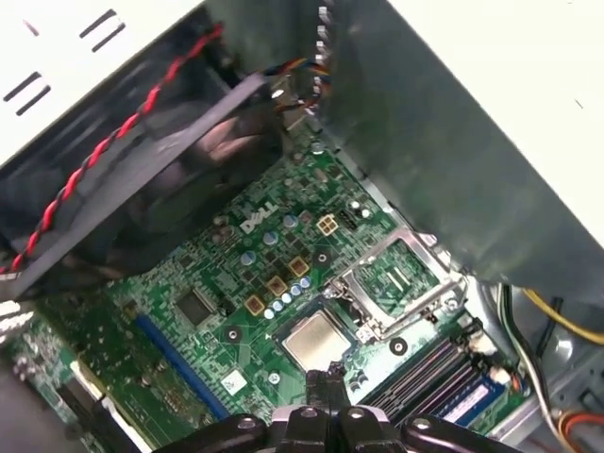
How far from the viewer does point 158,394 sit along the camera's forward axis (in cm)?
19.4

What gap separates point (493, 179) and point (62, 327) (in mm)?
190

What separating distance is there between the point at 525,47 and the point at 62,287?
156mm

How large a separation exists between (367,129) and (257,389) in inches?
6.75

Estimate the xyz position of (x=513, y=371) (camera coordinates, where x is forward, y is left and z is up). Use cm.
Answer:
(23.1, -13.3, -8.7)

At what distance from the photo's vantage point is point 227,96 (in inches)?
3.85

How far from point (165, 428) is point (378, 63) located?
7.37 inches

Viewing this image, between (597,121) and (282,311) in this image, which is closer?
(597,121)

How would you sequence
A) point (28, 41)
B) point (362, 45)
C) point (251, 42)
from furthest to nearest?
point (251, 42)
point (362, 45)
point (28, 41)

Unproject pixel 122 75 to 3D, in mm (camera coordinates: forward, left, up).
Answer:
(88, 42, 37)

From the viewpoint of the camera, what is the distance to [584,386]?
0.794 ft

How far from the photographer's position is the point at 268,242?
0.779ft

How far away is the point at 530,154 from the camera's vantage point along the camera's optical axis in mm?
100

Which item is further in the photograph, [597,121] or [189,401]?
[189,401]

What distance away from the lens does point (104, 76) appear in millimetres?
84

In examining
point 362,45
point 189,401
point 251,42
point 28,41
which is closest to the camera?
point 28,41

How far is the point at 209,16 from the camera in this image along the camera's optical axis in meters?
0.101

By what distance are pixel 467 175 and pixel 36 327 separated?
0.267m

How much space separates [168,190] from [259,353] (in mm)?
146

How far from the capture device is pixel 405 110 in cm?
13.9

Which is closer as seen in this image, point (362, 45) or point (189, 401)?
point (362, 45)

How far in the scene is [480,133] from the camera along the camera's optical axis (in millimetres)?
109

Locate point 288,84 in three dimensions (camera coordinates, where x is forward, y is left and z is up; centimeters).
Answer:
(20.9, 0.7, 8.2)
